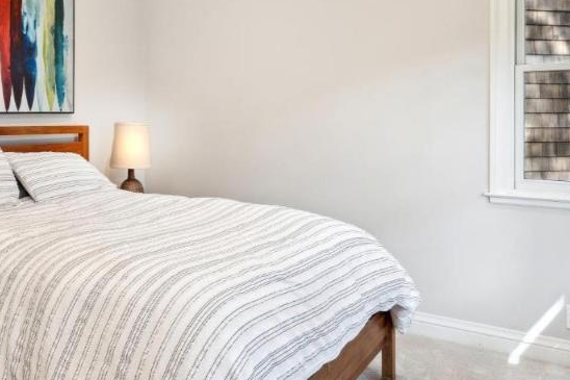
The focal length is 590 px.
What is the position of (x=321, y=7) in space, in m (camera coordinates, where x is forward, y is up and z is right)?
(3.62, 1.13, 0.22)

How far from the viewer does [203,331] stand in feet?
5.13

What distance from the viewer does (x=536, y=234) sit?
326cm

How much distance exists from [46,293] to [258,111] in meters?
2.35

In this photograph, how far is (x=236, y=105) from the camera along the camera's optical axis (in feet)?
13.1

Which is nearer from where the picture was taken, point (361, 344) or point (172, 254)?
point (172, 254)

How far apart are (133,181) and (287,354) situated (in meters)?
2.46

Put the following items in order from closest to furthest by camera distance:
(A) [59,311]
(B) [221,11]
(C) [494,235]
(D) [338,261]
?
(A) [59,311], (D) [338,261], (C) [494,235], (B) [221,11]

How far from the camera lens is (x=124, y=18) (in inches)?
162

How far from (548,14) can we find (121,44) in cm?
271

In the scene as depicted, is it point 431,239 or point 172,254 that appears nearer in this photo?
point 172,254

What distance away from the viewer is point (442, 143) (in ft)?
11.1

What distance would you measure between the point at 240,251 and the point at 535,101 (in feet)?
6.52

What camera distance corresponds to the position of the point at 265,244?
7.34 ft

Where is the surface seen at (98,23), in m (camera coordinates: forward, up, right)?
(3.88, 1.16, -1.31)

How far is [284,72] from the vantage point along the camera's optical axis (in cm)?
379

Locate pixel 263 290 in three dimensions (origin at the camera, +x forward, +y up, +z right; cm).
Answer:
(184, -30, -8)

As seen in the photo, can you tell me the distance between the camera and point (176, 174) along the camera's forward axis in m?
4.26

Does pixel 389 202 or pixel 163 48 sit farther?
pixel 163 48

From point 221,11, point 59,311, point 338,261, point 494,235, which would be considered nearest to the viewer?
point 59,311

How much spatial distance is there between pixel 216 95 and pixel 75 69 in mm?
982

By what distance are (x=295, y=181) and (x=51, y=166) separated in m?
1.53

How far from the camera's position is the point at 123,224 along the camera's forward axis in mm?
2450
